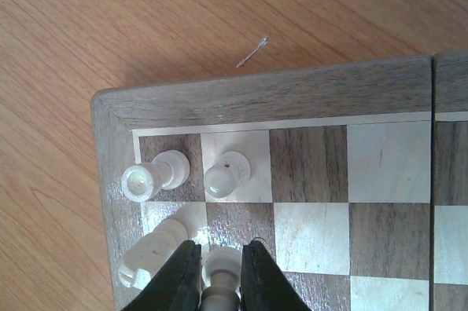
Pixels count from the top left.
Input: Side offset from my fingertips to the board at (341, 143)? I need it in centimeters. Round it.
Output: Right 4 centimeters
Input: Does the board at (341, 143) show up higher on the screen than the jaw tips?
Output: Yes
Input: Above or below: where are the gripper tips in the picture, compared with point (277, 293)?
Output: Above
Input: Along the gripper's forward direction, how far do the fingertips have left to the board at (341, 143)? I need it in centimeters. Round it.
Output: Approximately 4 centimeters
